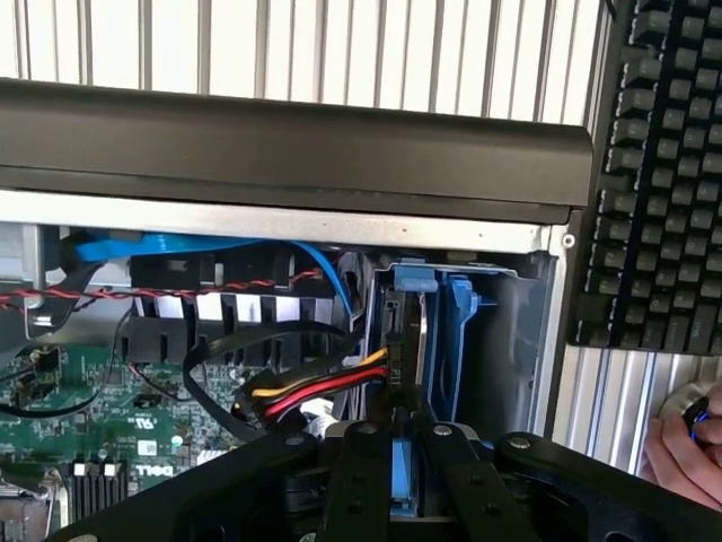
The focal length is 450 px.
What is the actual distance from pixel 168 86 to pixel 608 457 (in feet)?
1.501

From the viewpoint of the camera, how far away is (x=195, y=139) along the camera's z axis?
15.1cm

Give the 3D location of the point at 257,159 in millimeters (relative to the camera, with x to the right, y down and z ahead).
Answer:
(-35, -40, 153)

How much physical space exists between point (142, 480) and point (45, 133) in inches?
10.98

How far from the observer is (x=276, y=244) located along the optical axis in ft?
0.730

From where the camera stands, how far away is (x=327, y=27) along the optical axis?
30.9 centimetres

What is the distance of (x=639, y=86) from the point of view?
0.974 feet

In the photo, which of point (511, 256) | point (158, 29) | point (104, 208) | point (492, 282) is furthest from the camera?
point (158, 29)

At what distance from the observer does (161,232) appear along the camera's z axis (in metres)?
0.157

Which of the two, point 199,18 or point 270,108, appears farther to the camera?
point 199,18

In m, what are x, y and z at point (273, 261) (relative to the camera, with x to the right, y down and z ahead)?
(-0.043, -0.007, 0.222)

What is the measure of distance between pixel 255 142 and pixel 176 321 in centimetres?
12.5

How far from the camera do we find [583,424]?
1.216 ft

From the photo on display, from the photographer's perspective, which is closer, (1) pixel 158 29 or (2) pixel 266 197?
(2) pixel 266 197

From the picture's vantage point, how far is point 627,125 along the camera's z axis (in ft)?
0.967

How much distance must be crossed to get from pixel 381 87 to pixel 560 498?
0.290m

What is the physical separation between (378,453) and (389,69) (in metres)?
0.290

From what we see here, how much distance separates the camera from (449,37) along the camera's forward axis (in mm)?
315

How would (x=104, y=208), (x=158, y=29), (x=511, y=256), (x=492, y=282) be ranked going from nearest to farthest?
1. (x=104, y=208)
2. (x=511, y=256)
3. (x=492, y=282)
4. (x=158, y=29)

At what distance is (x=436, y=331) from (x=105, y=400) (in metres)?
0.251

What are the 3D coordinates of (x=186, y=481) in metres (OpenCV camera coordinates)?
(-0.034, 0.040, 0.086)

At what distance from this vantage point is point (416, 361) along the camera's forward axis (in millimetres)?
188

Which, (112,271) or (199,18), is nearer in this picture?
(112,271)
